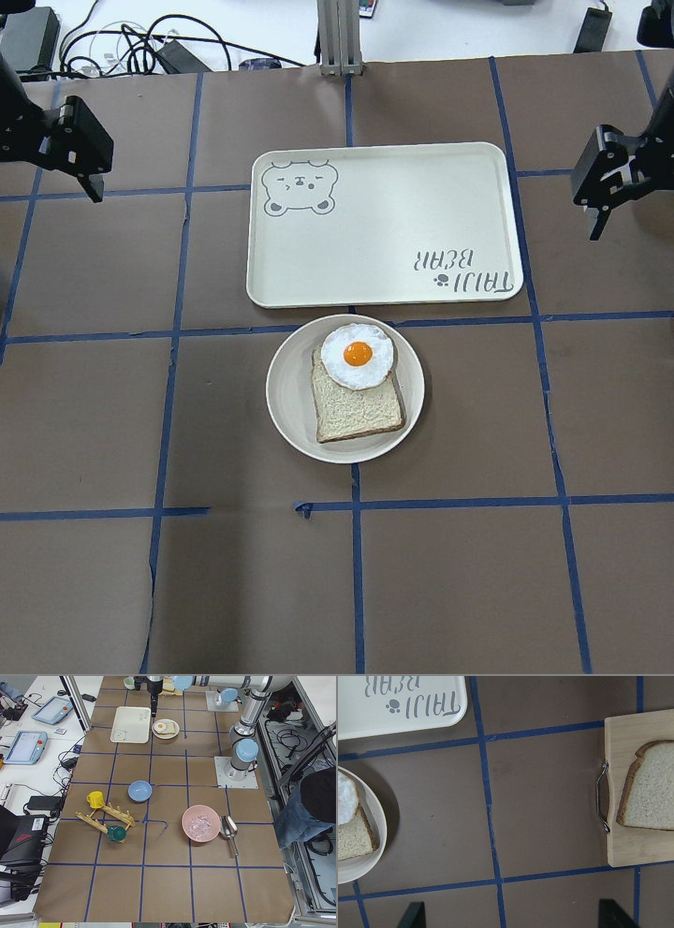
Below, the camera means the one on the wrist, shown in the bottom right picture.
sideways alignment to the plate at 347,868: Left: 24.4 cm.
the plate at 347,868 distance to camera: 46.6 cm.
